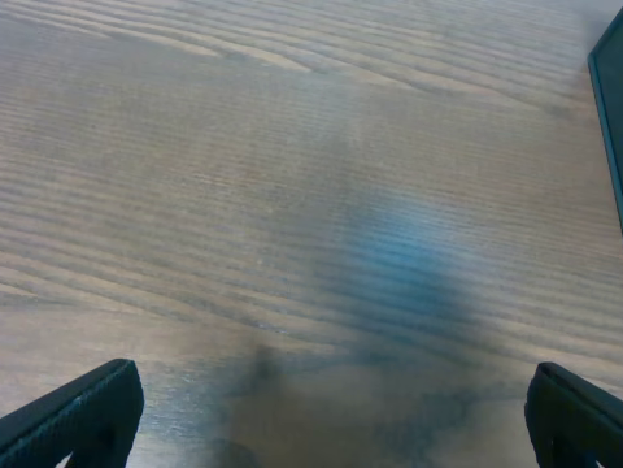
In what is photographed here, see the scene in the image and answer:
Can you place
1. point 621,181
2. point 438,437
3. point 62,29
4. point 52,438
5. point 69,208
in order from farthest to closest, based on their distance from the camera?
point 62,29 → point 621,181 → point 69,208 → point 438,437 → point 52,438

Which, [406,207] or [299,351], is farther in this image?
[406,207]

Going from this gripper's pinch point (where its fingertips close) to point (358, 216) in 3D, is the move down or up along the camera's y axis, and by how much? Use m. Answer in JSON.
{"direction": "up", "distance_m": 0.043}

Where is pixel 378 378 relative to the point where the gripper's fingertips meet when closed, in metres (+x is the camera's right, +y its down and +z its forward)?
(0.026, 0.030, 0.089)

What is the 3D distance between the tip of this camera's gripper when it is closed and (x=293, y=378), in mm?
92

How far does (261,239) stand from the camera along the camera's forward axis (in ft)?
0.709

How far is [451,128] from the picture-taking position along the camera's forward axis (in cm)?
26.5

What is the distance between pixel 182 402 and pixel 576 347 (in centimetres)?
18.2

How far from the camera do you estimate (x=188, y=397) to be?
176 mm

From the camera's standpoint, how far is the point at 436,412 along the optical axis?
17.8 cm

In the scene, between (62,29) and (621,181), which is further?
(62,29)

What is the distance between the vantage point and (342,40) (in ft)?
0.997

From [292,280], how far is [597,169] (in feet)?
0.672

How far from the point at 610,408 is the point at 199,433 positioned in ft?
0.484

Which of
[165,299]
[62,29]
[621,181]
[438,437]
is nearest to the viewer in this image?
[438,437]

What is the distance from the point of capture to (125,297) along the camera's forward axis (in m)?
0.197

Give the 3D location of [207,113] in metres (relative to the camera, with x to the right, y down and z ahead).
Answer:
(-0.063, -0.073, 0.259)

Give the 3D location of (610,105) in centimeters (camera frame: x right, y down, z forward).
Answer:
(19.9, -8.5, 26.9)

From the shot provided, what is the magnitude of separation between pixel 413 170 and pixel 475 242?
5.5 centimetres

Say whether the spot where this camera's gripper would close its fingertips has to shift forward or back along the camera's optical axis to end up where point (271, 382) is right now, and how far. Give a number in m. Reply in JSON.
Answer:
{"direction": "forward", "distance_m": 0.086}

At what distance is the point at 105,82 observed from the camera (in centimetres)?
26.7

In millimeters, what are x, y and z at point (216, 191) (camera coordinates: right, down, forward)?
(-51, -23, 230)

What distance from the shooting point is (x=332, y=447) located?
16.9 centimetres

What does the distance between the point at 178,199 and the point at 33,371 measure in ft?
0.327

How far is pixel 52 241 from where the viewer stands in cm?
20.9

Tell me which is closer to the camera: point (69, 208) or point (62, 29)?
point (69, 208)

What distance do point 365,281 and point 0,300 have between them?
0.545 feet
